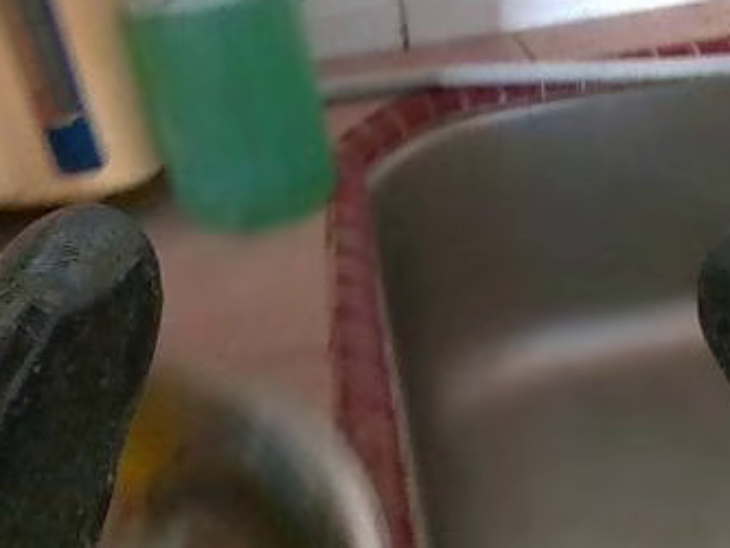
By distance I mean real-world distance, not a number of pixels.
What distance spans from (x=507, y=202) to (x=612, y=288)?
7.9 centimetres

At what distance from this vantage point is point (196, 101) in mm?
284

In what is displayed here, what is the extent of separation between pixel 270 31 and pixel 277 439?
0.159 m

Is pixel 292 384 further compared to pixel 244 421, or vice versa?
pixel 292 384

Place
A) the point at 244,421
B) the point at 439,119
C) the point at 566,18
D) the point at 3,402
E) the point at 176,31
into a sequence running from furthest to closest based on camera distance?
the point at 566,18 > the point at 439,119 > the point at 176,31 > the point at 244,421 > the point at 3,402

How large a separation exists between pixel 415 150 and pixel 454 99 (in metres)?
0.038

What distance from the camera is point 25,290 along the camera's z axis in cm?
7.9

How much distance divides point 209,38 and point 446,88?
0.160 metres

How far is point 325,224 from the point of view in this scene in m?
0.310

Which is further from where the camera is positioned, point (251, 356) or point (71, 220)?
point (251, 356)

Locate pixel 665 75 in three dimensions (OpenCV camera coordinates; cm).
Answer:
(13.7, -9.1, 39.4)

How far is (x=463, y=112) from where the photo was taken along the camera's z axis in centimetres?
39.7

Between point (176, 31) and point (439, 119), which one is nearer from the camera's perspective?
point (176, 31)

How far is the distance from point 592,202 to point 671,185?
39 millimetres

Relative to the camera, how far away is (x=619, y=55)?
411 mm

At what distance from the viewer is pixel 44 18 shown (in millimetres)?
274

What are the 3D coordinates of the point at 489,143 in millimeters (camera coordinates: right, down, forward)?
(57, -60, 398)

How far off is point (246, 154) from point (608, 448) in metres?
0.227

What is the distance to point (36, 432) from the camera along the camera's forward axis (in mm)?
71

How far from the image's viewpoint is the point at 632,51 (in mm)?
414

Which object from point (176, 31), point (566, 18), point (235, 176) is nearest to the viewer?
point (176, 31)

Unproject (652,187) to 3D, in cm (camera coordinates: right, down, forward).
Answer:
(13.8, -4.2, 41.9)

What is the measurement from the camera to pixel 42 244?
89 millimetres
